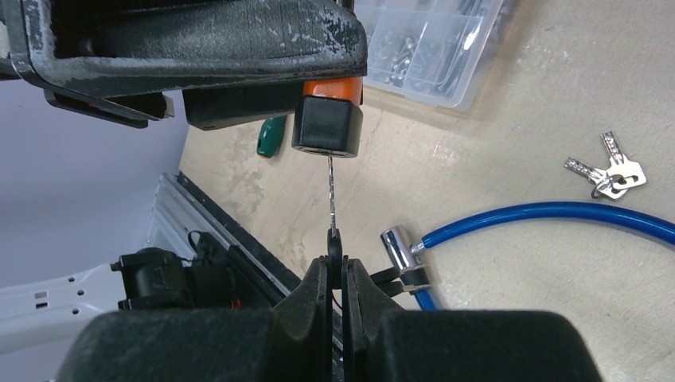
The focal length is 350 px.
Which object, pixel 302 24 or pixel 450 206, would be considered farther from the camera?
pixel 450 206

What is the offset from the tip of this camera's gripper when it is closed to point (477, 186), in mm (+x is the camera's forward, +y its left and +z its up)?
(140, -114, 34)

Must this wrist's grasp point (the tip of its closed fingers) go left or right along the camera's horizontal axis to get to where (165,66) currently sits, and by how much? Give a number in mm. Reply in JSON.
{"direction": "left", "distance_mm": 44}

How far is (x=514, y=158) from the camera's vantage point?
0.889 ft

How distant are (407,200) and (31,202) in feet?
1.92

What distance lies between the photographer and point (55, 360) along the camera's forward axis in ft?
2.72

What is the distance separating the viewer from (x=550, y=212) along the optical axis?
0.24 metres

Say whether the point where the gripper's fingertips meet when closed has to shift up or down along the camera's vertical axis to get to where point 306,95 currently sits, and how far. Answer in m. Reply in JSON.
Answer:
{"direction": "up", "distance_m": 0.057}

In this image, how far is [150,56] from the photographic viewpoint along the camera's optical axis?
0.10 m

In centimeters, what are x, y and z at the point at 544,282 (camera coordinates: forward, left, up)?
(25.3, -14.9, -6.4)

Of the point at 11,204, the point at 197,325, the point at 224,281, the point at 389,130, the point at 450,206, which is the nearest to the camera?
the point at 197,325

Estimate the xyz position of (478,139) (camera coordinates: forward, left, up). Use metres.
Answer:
(0.289, -0.113, 0.047)

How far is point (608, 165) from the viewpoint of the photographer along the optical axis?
23.3 cm

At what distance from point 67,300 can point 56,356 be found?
71.8 cm

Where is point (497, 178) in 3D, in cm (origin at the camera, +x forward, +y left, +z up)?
(27.8, -12.4, 1.4)

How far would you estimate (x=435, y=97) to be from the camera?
275 mm

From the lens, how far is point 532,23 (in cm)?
26.8

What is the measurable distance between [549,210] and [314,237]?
0.24 meters

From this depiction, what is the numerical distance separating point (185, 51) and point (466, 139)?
250mm

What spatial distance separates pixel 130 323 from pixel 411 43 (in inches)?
12.11

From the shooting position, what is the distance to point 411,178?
32.8 cm

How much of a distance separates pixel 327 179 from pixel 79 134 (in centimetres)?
42.7

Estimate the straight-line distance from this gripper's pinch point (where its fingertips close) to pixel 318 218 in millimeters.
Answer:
255

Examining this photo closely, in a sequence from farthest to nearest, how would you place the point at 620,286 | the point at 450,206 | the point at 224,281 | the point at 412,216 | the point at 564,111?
the point at 224,281 → the point at 412,216 → the point at 450,206 → the point at 564,111 → the point at 620,286

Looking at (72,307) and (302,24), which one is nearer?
(302,24)

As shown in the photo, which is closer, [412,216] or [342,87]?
[342,87]

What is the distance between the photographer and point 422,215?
1.045ft
